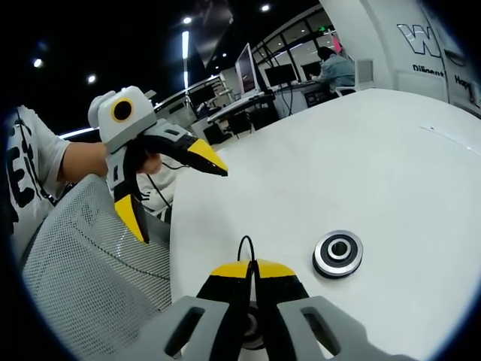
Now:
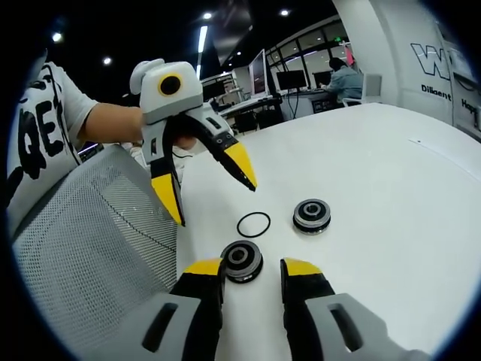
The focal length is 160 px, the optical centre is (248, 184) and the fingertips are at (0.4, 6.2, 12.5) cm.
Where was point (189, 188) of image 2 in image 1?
[179, 208]
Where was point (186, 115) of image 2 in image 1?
[145, 135]
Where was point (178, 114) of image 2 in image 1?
[136, 137]
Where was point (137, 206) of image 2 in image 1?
[122, 238]
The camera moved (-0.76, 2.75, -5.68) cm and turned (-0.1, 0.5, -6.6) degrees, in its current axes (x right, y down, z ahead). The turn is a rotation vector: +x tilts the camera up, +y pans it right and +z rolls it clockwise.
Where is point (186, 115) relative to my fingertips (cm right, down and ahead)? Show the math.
Match in image 1: (145, 135)
Lens distortion: too large to triangulate
Depth ≈ 17.0 cm
Right of the camera ≈ -7.4 cm
Down from the camera ≈ -8.4 cm
From the fingertips = (right, down, depth) − fingertips = (-7.4, -8.4, 17.0) − (0.4, 6.2, 12.5) = (-7.8, -14.6, 4.5) cm
Would the fingertips close on that exact spot? no
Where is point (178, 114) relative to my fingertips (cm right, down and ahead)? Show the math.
Match in image 1: (136, 137)
Lens distortion: too large to triangulate
Depth ≈ 17.0 cm
Right of the camera ≈ -8.6 cm
Down from the camera ≈ -8.6 cm
From the fingertips = (right, down, depth) − fingertips = (-8.6, -8.6, 17.0) − (0.4, 6.2, 12.5) = (-9.0, -14.8, 4.5) cm
Would the fingertips close on that exact spot? no
